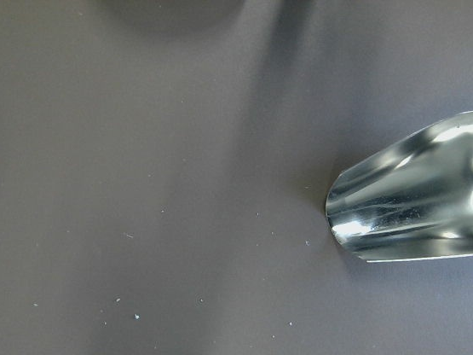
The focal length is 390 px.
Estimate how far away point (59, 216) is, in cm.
31.5
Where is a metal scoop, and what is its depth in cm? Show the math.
Location: (420, 205)
Edges: (405, 137), (411, 260)
Span in the image = √((411 − 405)² + (260 − 137)²) = 123 px
Real span ≈ 9.1 cm
Depth = focal length × real span ÷ span in the image = 390 × 9.1 ÷ 123 = 28.9 cm
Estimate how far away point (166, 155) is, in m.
0.32
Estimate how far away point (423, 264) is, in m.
0.31
